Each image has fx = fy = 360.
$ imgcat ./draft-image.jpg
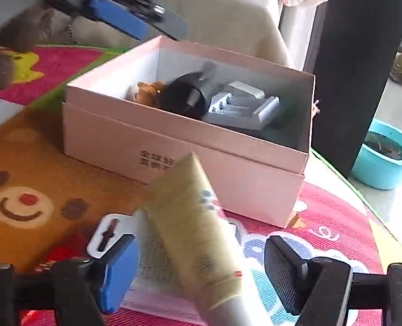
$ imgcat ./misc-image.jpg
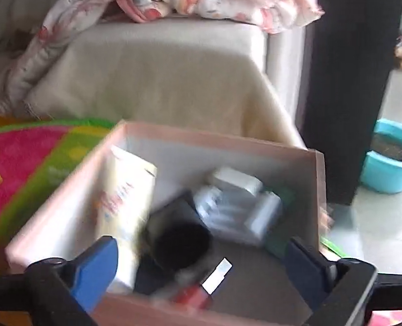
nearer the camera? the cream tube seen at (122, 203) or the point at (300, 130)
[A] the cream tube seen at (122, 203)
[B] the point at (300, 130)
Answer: A
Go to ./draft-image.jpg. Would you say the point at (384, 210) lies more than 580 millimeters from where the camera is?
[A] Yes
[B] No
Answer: A
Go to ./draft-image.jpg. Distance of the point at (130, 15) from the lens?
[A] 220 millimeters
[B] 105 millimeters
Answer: A
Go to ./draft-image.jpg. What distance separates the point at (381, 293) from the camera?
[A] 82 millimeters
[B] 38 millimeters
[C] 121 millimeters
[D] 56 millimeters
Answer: A
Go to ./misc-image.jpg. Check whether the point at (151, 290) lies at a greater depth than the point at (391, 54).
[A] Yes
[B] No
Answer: B
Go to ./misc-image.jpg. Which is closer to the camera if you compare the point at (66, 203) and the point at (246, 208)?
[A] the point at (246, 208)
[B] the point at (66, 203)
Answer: B
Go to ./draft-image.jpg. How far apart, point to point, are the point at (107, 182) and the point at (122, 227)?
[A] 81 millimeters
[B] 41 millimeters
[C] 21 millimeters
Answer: A
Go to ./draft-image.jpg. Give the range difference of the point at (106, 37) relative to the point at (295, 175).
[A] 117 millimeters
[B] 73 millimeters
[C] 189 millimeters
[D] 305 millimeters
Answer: D
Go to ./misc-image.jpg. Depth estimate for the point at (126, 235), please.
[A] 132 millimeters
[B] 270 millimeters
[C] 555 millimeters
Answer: B
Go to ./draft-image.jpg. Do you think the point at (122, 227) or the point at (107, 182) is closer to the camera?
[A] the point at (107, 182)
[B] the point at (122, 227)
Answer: B
